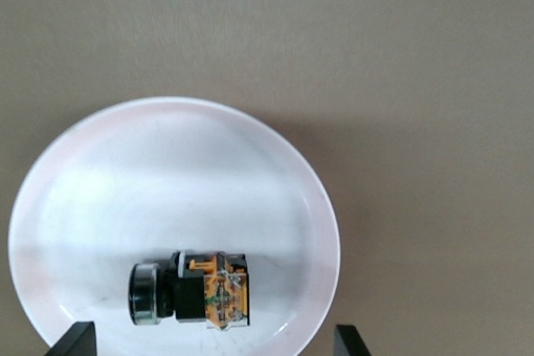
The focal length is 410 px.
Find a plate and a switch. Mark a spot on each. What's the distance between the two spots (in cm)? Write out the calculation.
Plate: at (169, 164), depth: about 23.1 cm
Switch: at (191, 289), depth: about 22.1 cm
Difference across the image: about 7.0 cm
Depth difference = 23.1 - 22.1 = 1.0 cm
Total distance = sqrt(difference across the image^2 + depth difference^2) = sqrt(7.0^2 + 1.0^2) = 7.1 cm
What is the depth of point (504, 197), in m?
0.241
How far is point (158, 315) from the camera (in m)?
0.228
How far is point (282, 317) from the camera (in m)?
0.252
